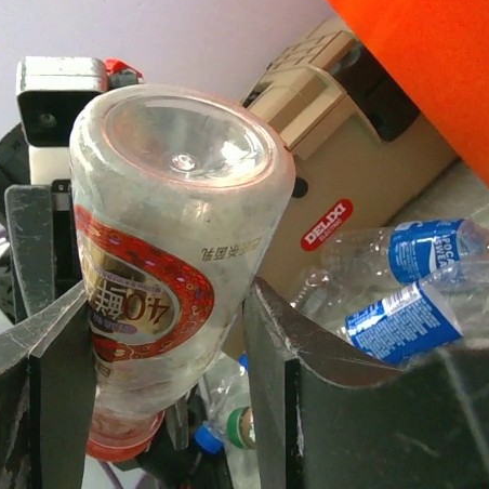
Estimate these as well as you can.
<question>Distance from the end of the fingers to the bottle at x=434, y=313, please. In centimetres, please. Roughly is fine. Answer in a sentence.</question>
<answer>Measured at the fingertips, my distance to the bottle at x=434, y=313 is 31 cm.</answer>
